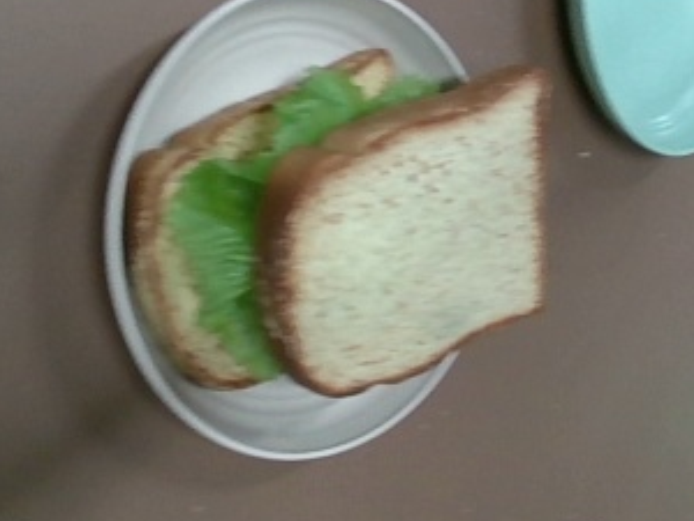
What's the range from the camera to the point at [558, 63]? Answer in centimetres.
~49.8cm
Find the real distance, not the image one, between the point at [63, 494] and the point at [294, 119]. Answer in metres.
~0.164m
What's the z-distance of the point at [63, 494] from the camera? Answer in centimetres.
~34.0cm
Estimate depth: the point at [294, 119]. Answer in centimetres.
~33.1cm
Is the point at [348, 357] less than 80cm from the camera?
yes
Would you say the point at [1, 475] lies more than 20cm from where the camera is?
yes
